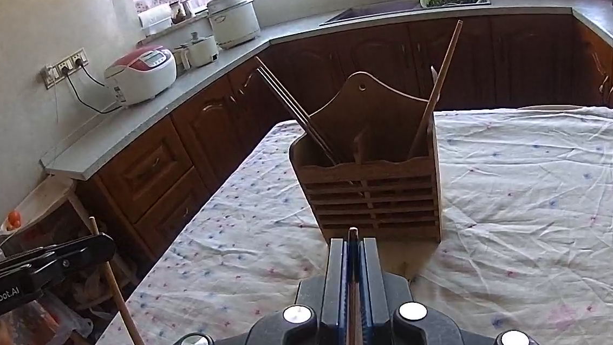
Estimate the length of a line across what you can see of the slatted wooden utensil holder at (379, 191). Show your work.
True span ≈ 14.8 cm
Opposite edges: (289, 156), (436, 156)
Apparent span = 436 − 289 = 147 px
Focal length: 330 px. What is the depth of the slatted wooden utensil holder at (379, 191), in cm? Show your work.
Distance = focal length × true span / apparent span = 330 × 14.8 / 147 = 33.2 cm
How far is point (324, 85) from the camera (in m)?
1.635
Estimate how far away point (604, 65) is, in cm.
77.3
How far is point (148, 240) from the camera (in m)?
0.986
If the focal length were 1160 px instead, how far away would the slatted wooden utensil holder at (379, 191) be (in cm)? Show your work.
Distance = focal length × true span / apparent span = 1160 × 14.8 / 147 = 116.8 cm
